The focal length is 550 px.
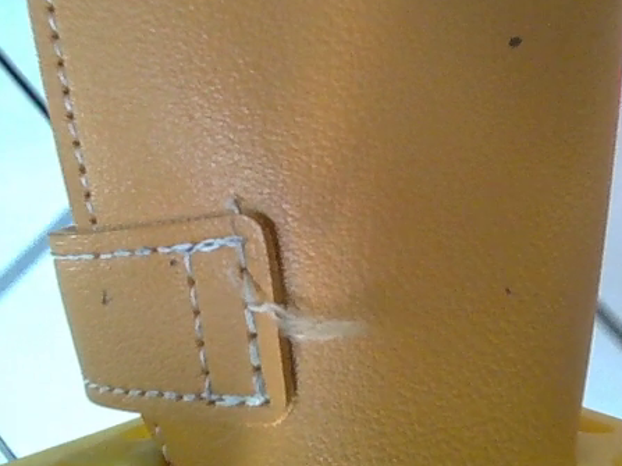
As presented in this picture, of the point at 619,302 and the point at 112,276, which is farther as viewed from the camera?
the point at 619,302

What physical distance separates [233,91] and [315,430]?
0.037 m

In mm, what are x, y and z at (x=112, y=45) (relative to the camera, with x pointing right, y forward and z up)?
(-22, 62, 21)

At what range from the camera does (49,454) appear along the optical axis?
0.252 feet

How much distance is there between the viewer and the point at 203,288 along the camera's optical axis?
61 mm

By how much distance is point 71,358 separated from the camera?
21.5 cm

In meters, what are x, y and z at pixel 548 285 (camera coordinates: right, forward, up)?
(0.024, 0.054, -0.005)

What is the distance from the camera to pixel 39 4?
0.212 ft

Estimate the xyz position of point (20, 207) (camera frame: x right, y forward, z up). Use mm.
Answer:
(-113, 221, 10)

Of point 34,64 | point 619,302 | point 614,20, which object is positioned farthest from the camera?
point 34,64

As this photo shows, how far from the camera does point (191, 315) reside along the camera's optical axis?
63mm

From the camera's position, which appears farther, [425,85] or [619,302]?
[619,302]

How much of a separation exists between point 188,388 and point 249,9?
0.042 m

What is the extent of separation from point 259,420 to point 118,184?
31 millimetres

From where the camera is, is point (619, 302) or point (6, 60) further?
point (6, 60)

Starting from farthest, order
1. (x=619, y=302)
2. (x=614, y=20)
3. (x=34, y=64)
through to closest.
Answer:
(x=34, y=64)
(x=619, y=302)
(x=614, y=20)

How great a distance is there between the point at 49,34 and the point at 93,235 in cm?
2.4

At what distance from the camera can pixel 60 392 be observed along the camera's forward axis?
21.5 cm

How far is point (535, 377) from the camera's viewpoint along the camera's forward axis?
0.184 feet

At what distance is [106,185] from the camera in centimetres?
6.5

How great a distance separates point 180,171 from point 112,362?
0.026 meters

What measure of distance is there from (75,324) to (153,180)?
0.022m

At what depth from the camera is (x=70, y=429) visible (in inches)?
8.42
